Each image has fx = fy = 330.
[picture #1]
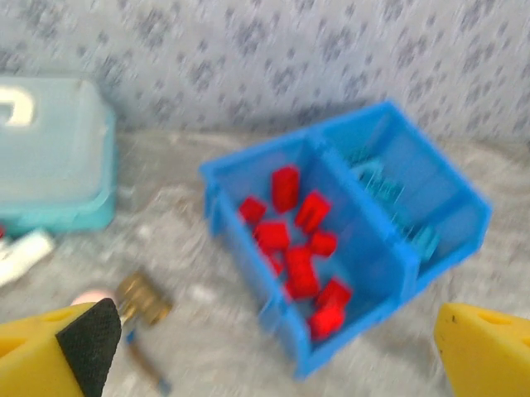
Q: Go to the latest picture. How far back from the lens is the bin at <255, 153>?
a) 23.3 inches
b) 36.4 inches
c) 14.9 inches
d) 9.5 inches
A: c
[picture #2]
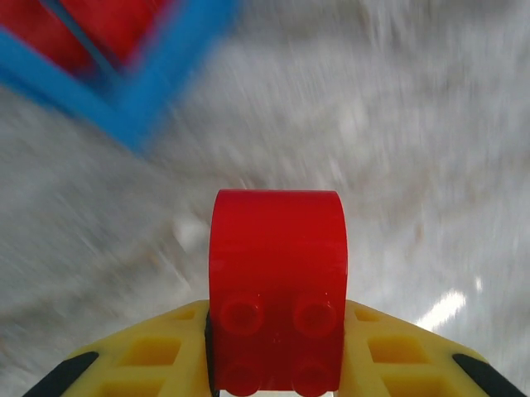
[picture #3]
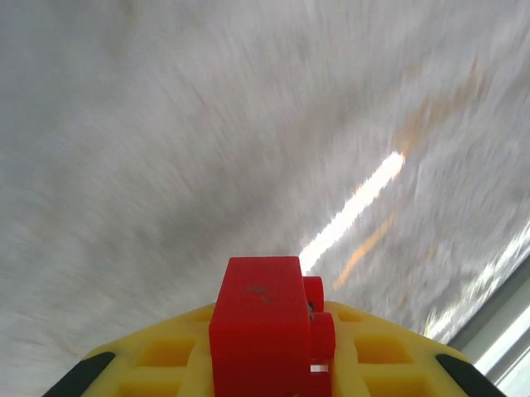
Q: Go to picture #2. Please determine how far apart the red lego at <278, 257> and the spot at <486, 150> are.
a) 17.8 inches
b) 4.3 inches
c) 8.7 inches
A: c
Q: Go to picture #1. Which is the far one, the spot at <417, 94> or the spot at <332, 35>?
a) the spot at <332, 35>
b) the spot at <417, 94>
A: b
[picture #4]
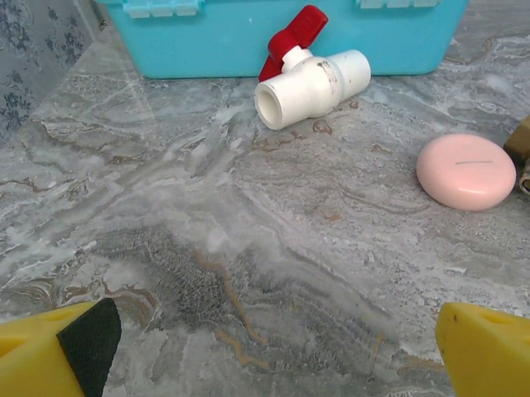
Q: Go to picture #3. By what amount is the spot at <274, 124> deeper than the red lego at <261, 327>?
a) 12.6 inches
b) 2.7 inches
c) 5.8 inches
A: b
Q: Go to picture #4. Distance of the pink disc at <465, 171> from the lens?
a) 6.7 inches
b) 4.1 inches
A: a
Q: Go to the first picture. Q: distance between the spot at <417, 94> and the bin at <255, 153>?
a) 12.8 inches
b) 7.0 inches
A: a
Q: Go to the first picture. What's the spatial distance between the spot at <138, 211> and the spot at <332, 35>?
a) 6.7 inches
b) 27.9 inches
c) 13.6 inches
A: c
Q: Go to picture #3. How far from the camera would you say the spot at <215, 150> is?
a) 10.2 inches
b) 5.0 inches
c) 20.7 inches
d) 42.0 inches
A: b
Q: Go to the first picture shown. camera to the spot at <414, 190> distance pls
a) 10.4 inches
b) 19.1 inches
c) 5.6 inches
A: b
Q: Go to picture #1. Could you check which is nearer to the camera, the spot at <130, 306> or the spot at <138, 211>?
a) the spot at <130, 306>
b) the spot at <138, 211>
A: a
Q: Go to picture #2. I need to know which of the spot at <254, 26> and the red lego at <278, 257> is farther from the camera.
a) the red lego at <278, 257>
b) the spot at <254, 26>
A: b
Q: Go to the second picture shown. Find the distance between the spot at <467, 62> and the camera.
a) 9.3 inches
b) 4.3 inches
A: a
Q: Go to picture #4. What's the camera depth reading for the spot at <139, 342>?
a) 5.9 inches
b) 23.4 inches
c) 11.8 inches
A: a
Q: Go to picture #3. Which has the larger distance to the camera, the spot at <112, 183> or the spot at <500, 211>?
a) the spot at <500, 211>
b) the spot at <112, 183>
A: a
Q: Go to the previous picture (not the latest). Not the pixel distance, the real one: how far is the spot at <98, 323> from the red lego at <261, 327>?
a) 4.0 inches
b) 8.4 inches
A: a
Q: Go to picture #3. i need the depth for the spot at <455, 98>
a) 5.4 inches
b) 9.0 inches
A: a
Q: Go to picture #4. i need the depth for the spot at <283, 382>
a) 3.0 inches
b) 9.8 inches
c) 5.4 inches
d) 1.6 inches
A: c
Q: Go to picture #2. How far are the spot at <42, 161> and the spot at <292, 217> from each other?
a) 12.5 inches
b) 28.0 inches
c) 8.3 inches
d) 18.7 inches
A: c
